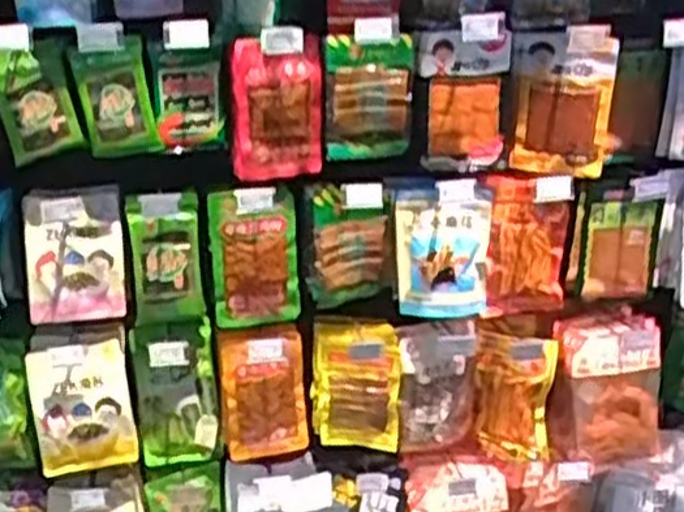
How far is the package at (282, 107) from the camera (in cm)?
181.1
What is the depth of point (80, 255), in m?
1.831
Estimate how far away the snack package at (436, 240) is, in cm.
193.7
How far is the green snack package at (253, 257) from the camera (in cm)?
190.5
